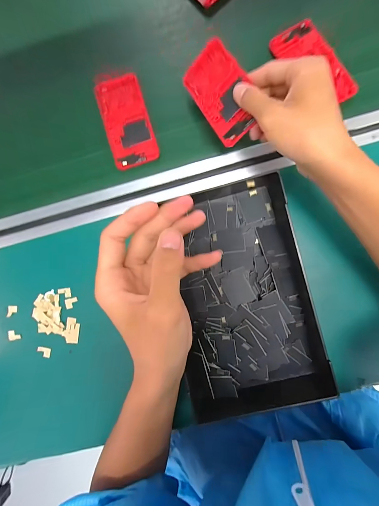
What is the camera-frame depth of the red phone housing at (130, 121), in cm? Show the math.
Edges: (113, 77), (140, 165)
Physical size across the view ≈ 12.8 cm
Apparent size = √((140 − 113)² + (165 − 77)²) = 92 px
Focal length ≈ 250 px
Depth = focal length × physical size ÷ apparent size = 250 × 12.8 ÷ 92 = 34.8 cm
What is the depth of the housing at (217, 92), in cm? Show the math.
Edges: (198, 55), (249, 130)
Physical size across the view ≈ 10.9 cm
Apparent size = √((249 − 198)² + (130 − 55)²) = 91 px
Depth = focal length × physical size ÷ apparent size = 250 × 10.9 ÷ 91 = 29.9 cm
